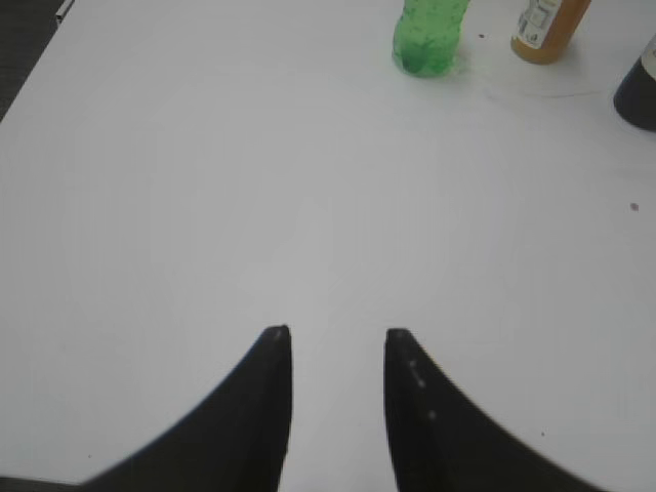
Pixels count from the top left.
Input: What depth would a depth sensor at the camera report for the surface at column 383, row 236? Tell me briefly.
Output: About 39.9 cm from the camera.
Input: For this image, determine the depth of the surface at column 28, row 273. Answer in a sentence.
Output: The surface at column 28, row 273 sits about 35.7 cm away.
Input: depth of the surface at column 403, row 137
Tell me briefly.
Output: About 46.7 cm.
Input: Quick one: depth of the surface at column 250, row 180? Tell me briefly.
Output: Around 42.2 cm.
Input: From the camera, how far is the surface at column 231, row 237? Tell me briefly.
Output: Looks like 38.7 cm.
